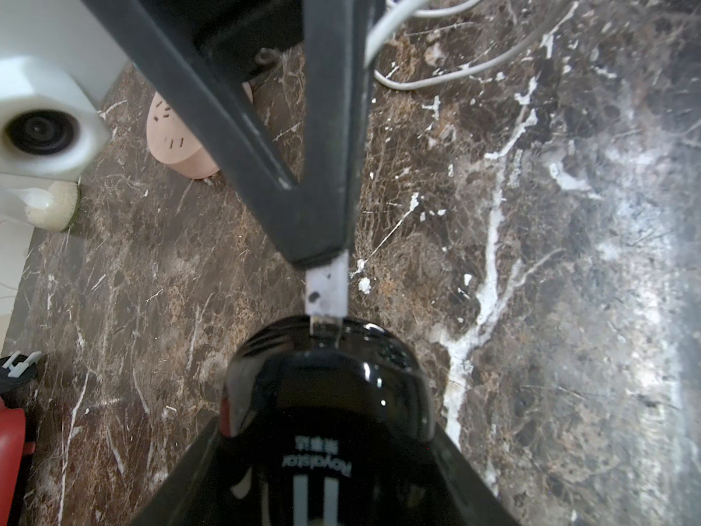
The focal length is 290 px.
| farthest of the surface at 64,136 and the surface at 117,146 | The surface at 117,146 |
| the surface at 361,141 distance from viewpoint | 6.2 cm |
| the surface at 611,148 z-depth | 15.5 cm |
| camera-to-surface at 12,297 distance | 37.8 cm |
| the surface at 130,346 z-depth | 25.4 cm |
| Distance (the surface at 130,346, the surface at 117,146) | 22.2 cm |
